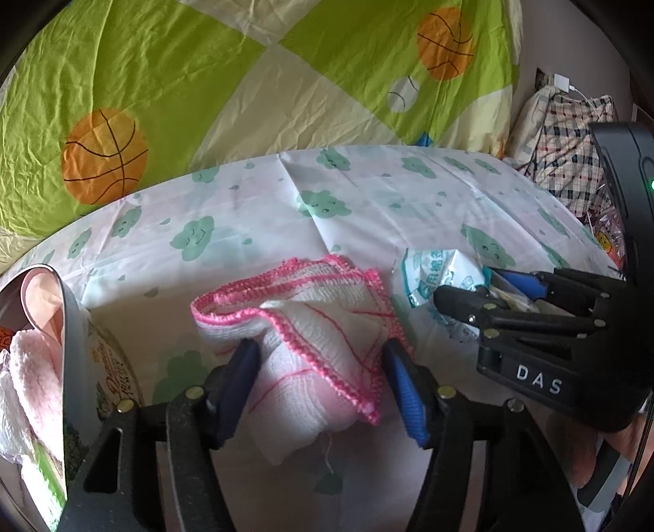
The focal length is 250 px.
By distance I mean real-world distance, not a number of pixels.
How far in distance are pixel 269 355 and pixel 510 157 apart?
0.667 metres

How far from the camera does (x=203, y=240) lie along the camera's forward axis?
0.206m

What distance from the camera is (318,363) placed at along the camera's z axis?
0.085 meters

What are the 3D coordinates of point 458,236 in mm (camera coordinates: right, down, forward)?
(131, -41, 208)

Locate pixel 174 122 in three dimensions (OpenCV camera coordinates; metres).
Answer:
(-0.185, -0.200, 0.233)

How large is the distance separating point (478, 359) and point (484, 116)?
0.517m

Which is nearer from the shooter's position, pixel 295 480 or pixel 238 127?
pixel 295 480

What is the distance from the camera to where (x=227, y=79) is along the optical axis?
21.8 centimetres

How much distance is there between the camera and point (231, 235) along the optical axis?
208mm

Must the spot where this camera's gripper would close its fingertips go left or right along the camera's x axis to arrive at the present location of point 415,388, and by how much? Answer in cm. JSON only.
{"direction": "right", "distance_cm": 3.3}

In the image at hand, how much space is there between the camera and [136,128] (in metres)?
0.207

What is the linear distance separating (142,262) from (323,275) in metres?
0.174

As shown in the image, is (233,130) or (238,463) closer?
(238,463)

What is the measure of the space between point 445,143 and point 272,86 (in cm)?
34.3

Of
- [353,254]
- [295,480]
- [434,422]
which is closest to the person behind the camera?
[434,422]

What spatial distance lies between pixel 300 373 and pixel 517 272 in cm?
15.6

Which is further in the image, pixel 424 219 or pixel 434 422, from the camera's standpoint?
pixel 424 219

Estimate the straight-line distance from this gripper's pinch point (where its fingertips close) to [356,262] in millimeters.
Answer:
75

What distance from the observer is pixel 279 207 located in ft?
0.774

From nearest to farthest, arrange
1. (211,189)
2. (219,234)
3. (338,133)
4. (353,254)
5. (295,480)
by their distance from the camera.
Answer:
(295,480) → (353,254) → (219,234) → (211,189) → (338,133)

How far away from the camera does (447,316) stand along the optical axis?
0.141 m

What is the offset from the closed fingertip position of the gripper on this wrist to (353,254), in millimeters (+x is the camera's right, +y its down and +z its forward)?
(26, -54, 57)

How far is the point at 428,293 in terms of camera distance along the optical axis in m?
0.144

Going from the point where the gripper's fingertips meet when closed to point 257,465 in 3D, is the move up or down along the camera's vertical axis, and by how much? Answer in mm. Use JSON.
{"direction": "down", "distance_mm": 55}

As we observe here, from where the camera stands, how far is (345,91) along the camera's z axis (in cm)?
29.2

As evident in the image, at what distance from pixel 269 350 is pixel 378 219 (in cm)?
16.5

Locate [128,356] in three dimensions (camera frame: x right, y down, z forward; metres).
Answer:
(-0.132, 0.053, 0.129)
